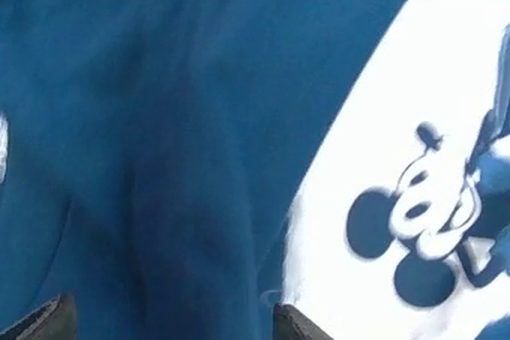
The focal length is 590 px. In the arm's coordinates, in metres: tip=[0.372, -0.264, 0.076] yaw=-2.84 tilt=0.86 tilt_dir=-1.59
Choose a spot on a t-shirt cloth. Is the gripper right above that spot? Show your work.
T-shirt cloth: pixel (372, 105)
Spot straight below the gripper: (124, 283)
Error right in the picture ≈ 0.097 m
Error up in the picture ≈ 0.066 m
Picture right, in the arm's axes = (cos(yaw), sin(yaw)) = (cos(-2.84), sin(-2.84)) = (-0.955, -0.297)
Picture up, in the arm's axes = (-sin(yaw), cos(yaw)) = (0.297, -0.955)
Move = error right · picture right + error up · picture up = 0.097 · (-0.955, -0.297) + 0.066 · (0.297, -0.955) = (-0.073, -0.092) m
Goal = tip + move = (0.372, -0.264) + (-0.073, -0.092) = (0.299, -0.356) m
Distance to move = √((-0.073)² + (-0.092)²) = 0.117 m
Lined up (within 0.02 m)? 0.117 ≥ 0.02, so no
